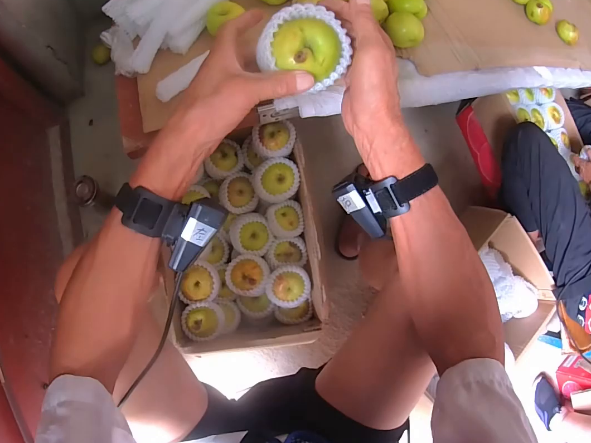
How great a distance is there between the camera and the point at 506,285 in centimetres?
64.3

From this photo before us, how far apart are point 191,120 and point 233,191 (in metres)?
0.384

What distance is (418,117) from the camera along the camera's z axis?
941mm

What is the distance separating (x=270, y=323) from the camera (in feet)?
2.264

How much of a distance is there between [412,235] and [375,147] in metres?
0.086

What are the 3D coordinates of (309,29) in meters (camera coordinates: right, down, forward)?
(0.015, -0.175, 0.275)

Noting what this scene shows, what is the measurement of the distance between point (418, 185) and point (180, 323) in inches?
18.55

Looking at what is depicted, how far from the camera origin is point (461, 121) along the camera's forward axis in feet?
3.026

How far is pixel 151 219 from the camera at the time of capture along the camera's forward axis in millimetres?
264

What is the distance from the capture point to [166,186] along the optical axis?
271 millimetres

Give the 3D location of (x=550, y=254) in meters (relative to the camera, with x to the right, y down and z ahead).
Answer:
(0.567, 0.057, 0.599)

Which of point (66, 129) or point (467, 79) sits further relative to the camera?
point (66, 129)

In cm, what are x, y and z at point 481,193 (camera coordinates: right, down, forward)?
(50.9, -8.5, 83.8)

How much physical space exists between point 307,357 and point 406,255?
22.88 inches

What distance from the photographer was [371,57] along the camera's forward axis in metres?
0.264

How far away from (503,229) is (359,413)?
1.724 feet

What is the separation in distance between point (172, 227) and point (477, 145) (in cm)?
91.4

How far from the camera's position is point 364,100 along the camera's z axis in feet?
0.923

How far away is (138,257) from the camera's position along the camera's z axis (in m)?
0.275
